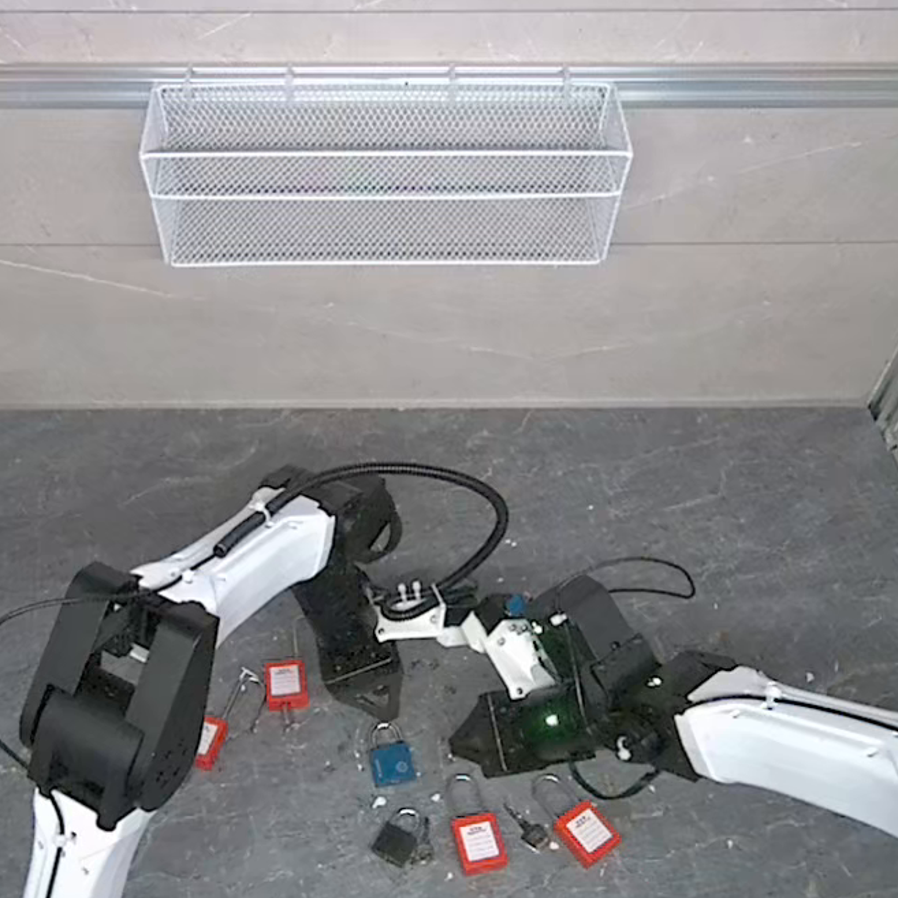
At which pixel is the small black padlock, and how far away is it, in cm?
(397, 839), 89.2 cm
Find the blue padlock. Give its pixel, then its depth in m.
(394, 762), 0.930 m
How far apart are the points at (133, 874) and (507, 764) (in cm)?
35.2
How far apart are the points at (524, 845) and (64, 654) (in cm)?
48.8
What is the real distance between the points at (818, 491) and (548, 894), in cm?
58.7
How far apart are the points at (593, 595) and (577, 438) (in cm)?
51.5
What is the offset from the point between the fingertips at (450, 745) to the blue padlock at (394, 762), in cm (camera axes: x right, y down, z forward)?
-4.9, 2.6, 4.4
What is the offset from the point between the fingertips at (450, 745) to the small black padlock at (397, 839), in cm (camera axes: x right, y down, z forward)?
-4.7, 8.6, 0.6
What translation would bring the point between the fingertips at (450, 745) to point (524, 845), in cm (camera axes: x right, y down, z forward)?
6.6, 9.0, 0.3
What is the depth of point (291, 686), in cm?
97.2
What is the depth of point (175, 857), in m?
0.886
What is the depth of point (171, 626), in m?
0.575
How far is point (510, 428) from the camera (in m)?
1.216
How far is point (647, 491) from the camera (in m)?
1.157
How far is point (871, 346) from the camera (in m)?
1.213
